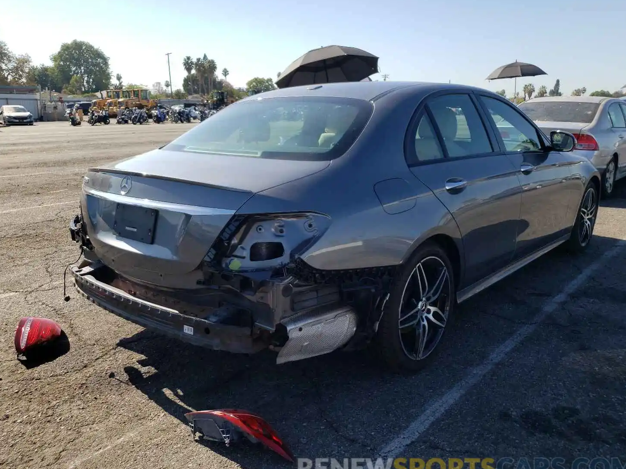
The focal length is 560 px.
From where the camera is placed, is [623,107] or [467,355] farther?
[623,107]

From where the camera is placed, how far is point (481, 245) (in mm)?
3961

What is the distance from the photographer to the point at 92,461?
2.60 m

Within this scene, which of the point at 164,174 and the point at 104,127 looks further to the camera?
the point at 104,127

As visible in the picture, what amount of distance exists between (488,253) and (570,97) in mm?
6937

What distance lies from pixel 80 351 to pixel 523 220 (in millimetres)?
3487

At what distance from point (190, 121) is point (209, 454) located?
163 ft

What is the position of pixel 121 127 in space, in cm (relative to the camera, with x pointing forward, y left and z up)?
(3733, 1292, 719)

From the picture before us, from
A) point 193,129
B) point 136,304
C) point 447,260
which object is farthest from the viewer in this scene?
point 193,129

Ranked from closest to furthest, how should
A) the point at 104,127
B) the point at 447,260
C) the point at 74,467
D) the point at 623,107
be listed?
the point at 74,467, the point at 447,260, the point at 623,107, the point at 104,127

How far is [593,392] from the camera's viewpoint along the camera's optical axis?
3286 millimetres

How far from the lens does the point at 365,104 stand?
3561 millimetres

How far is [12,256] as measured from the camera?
571 cm

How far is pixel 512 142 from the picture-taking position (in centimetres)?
463

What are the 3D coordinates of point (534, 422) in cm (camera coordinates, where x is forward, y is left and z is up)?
(297, -118, -100)

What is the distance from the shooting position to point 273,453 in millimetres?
2685

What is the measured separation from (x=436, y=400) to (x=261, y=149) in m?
1.82

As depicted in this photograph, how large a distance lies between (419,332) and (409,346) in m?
0.11

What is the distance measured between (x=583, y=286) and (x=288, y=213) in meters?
3.65

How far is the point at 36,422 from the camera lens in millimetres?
2895

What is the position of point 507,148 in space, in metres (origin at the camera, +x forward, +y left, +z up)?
(4.49, -1.56, 0.69)

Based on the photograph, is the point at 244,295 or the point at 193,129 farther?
the point at 193,129

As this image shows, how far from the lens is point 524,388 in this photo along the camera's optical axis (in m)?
3.32
